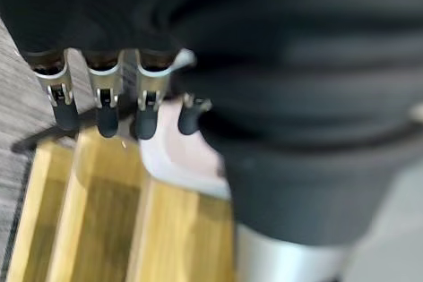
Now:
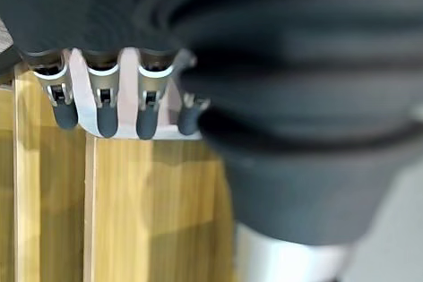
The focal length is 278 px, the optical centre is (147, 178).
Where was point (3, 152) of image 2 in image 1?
[46, 198]
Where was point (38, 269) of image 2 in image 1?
out of view
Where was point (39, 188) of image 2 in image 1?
[81, 228]
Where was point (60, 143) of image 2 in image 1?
[105, 191]
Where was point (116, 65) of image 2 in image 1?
on the gripper
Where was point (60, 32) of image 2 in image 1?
on the gripper
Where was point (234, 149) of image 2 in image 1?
on the gripper
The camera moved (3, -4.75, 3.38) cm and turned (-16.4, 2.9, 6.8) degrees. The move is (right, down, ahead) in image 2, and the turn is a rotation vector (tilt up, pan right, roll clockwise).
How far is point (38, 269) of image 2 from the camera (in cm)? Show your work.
Same point in image 1: out of view, so can't triangulate
Depth by eye ≈ 40.6 cm
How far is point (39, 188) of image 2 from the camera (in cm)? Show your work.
Same point in image 1: (81, 228)
Lens distortion: small
Without the rotation = (81, 228) rotated by (16.4, -2.9, -6.8) degrees = (69, 156)
Parallax in y = 156 − 188 = -32 px
Pixels from centre = 156 − 178 = -22 px
Depth = (focal length × move down − pixels from centre × move ahead) / parallax = (278 × (-4.75) − (-22) × 3.38) / (-32) = (-1320.5 − (-74.36)) / (-32) = -1246.14 / (-32) = 38.9 cm
